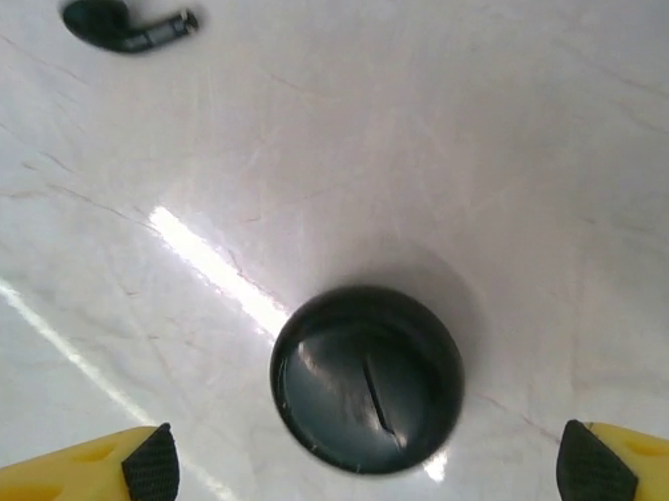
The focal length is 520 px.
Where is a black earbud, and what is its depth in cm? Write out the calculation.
Pixel: (96, 20)
Opposite edges: (63, 16), (183, 36)
Size in the image = sqrt((183 - 63)^2 + (36 - 16)^2) = 122 px
Real size ≈ 2.9 cm
Depth = focal length * real size / size in the image = 520 * 2.9 / 122 = 12.4 cm
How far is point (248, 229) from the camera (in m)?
0.144
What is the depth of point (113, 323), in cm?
16.3
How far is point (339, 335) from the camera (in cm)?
12.4
